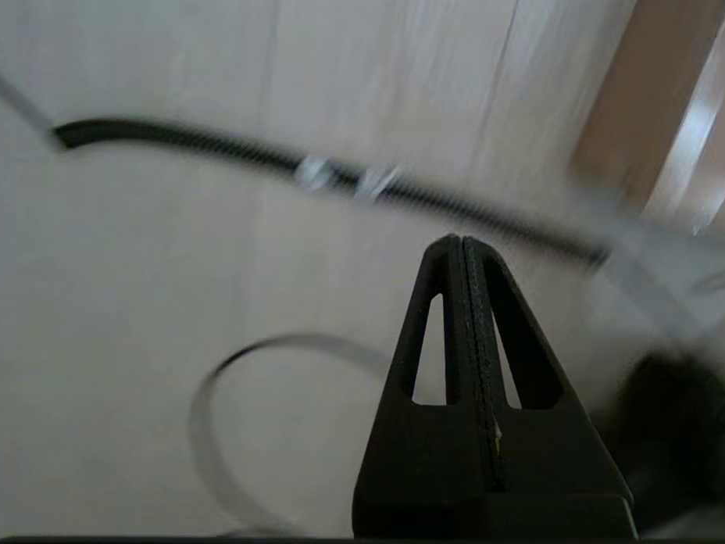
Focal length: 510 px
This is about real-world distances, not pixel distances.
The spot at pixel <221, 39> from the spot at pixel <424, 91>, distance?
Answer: 18.5 centimeters.
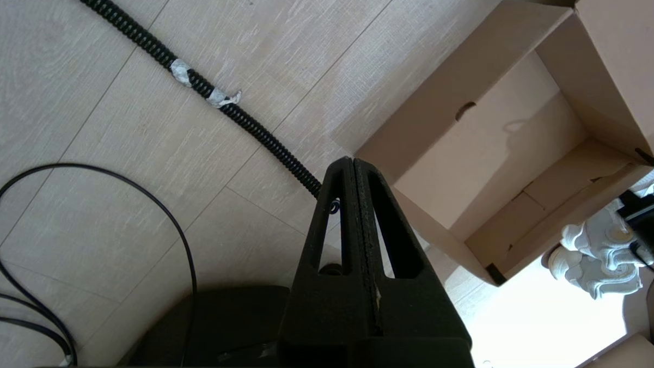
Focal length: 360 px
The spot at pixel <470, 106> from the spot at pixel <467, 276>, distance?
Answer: 51.0 centimeters.
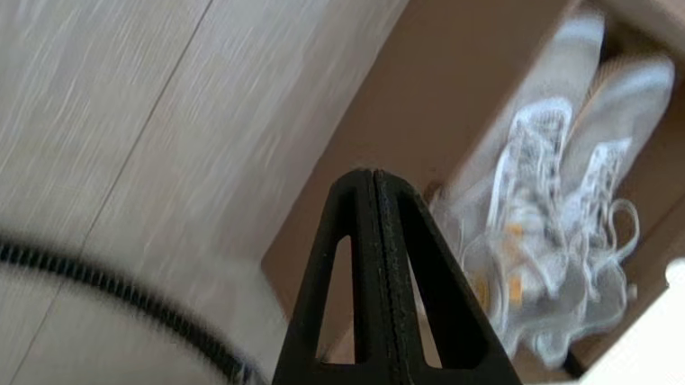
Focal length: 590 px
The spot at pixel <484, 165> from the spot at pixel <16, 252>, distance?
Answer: 32.6 centimeters.
